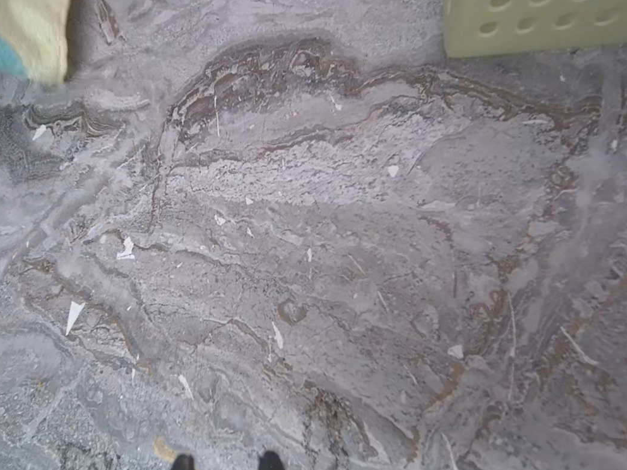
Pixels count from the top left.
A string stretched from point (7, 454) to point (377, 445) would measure 20.4 centimeters.
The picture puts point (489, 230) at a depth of 20.9 centimeters.
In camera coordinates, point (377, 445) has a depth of 18.7 centimeters.
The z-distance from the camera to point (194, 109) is 24.6 centimeters.
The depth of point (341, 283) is 20.8 centimeters.
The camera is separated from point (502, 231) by 20.8 centimeters.
